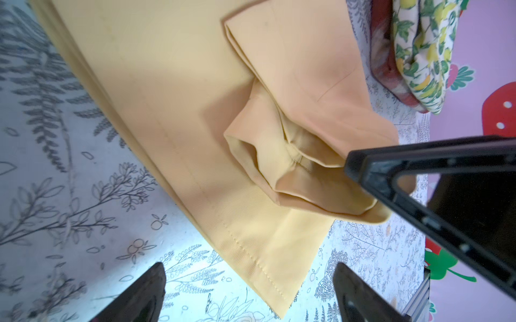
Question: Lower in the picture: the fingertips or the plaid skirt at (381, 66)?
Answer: the fingertips

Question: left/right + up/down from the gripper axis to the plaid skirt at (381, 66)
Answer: right: 18.7 centimeters and up: 9.5 centimeters

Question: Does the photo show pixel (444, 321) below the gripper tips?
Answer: yes

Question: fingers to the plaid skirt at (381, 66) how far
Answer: 30.6 centimeters

